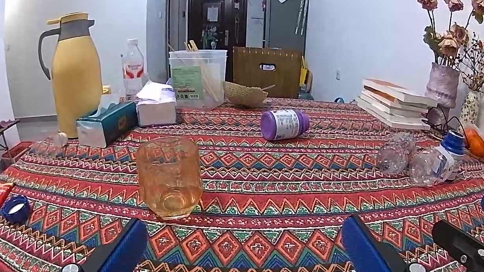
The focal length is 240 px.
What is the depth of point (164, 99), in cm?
57.1
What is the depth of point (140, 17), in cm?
234.5
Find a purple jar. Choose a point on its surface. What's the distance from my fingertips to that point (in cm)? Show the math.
Where the fingertips would meet: pixel (242, 214), depth ≈ 13.1 cm
Purple jar: pixel (279, 125), depth ≈ 49.0 cm
Ahead = object depth − fingertip depth = 49.0 − 13.1 = 35.9 cm
Right of the fingertips ≈ 7.5 cm
Down from the fingertips ≈ -8.6 cm
Straight-line distance = √(ahead² + right² + down²) = √(35.9² + 7.5² + (-8.6)²) = 37.7 cm
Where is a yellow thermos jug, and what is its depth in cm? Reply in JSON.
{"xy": [75, 77], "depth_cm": 45.2}
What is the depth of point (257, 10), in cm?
430.7
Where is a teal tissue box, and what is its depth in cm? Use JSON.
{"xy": [97, 130], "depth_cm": 44.4}
